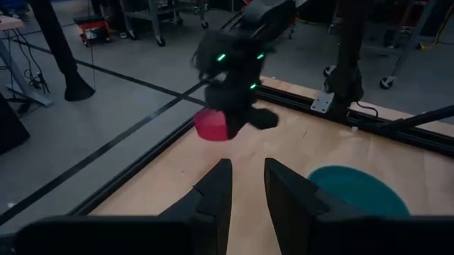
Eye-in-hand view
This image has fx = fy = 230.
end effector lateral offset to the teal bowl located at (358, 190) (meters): 0.21 to the right
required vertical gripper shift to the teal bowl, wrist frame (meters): 0.18 down
